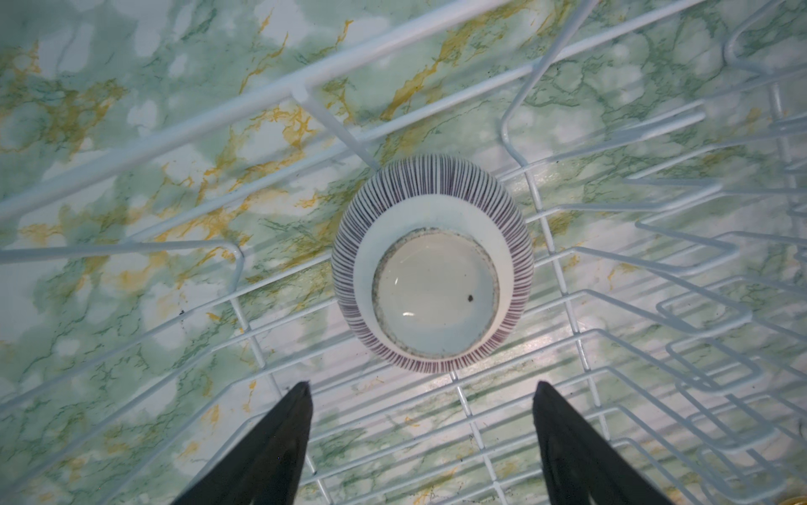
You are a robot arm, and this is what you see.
To center the gripper's aim on the striped bowl at pixel (x=432, y=266), which vertical direction in the camera picture? Answer: Up.
From the fingertips, how far forward (along the gripper axis) is the striped bowl at pixel (x=432, y=266)? Answer: 0.030 m.
